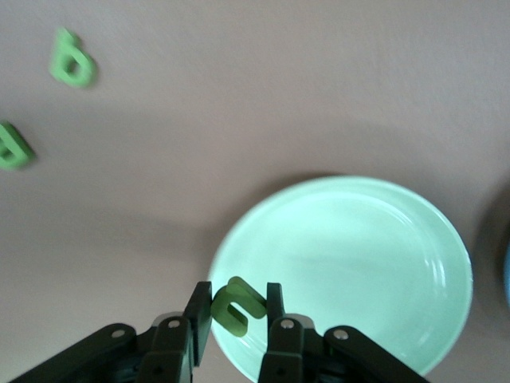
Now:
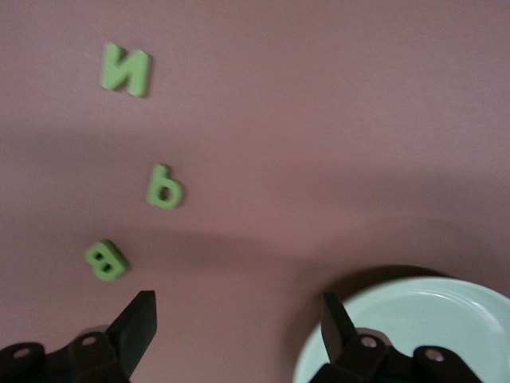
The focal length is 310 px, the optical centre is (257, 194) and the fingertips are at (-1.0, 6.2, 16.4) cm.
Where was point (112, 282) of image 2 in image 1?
[13, 173]
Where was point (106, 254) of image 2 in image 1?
[5, 138]
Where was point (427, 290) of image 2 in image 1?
[344, 190]
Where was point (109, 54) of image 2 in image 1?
out of view
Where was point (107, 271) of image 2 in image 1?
[6, 158]
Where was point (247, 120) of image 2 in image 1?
out of view
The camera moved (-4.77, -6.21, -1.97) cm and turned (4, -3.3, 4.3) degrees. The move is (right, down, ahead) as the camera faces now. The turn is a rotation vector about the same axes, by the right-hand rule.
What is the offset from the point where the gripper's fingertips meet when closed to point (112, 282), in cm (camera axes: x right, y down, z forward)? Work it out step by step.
Match in image 1: (13, 173)
Lens distortion: small
Corrected for the turn = (13, 173) rotated by (-4, 3.3, -4.3) degrees = (41, 212)
Parallax in x = 41 − 112 = -71 px
Pixels from centre = 41 − 257 = -216 px
Depth = (focal length × move right − pixels from centre × move ahead) / parallax = (310 × (-4.77) − (-216) × (-1.97)) / (-71) = (-1478.7 − 425.52) / (-71) = -1904.22 / (-71) = 26.8 cm
Right of the camera = (x − centre x) × depth / focal length = (112 − 257) × 26.8 / 310 = -12.5 cm
Down from the camera = (y − centre y) × depth / focal length = (282 − 194) × 26.8 / 310 = 7.6 cm
Offset = (right, down, depth) − fingertips = (-12.5, 7.6, 26.8) − (-1.0, 6.2, 16.4) = (-11.5, 1.4, 10.4) cm
Would closing now pinch that exact spot? no
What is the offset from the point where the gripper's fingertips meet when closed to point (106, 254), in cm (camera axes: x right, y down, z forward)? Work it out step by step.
Match in image 1: (5, 138)
Lens distortion: small
Corrected for the turn = (5, 138) rotated by (-4, 3.3, -4.3) degrees = (33, 179)
Parallax in y = 179 − 254 = -75 px
Pixels from centre = 179 − 194 = -15 px
Depth = (focal length × move down − pixels from centre × move ahead) / parallax = (310 × (-6.21) − (-15) × (-1.97)) / (-75) = (-1925.1 − 29.55) / (-75) = -1954.65 / (-75) = 26.1 cm
Right of the camera = (x − centre x) × depth / focal length = (106 − 257) × 26.1 / 310 = -12.7 cm
Down from the camera = (y − centre y) × depth / focal length = (254 − 194) × 26.1 / 310 = 5.1 cm
Offset = (right, down, depth) − fingertips = (-12.7, 5.1, 26.1) − (-1.0, 6.2, 16.4) = (-11.7, -1.1, 9.7) cm
Would closing now pinch that exact spot? no
